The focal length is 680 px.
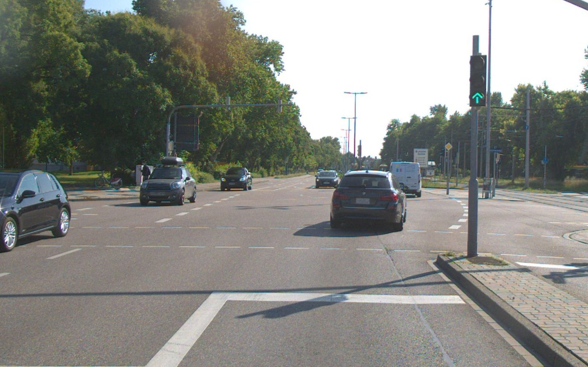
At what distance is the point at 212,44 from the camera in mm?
54136

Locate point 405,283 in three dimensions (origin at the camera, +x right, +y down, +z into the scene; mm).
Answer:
(1512, 1289, 9180)

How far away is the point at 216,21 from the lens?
54149mm

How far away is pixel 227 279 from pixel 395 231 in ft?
26.0

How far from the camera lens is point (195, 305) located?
768 centimetres

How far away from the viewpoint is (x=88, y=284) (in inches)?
355

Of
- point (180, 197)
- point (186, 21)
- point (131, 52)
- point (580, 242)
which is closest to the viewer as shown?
point (580, 242)

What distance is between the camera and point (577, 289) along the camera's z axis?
8.45 m

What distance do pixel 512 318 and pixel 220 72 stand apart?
4944 cm

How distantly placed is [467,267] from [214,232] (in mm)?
7653

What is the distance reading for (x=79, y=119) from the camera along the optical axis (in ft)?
152

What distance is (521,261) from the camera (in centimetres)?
1155

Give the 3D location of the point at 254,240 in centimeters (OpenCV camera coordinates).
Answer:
(-83, 113, 1421)

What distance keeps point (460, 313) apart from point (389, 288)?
67.9 inches

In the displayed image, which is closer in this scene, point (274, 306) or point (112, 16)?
point (274, 306)

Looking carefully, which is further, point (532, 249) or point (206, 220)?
point (206, 220)

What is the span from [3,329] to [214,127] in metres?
64.1

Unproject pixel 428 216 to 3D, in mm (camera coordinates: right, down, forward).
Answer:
(4433, 1048, 22213)

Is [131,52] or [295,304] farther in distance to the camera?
[131,52]

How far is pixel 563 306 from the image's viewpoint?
6909mm

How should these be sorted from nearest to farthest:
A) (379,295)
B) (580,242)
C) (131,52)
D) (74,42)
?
(379,295)
(580,242)
(74,42)
(131,52)

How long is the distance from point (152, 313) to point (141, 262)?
12.4 ft

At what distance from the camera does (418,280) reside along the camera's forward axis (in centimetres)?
933
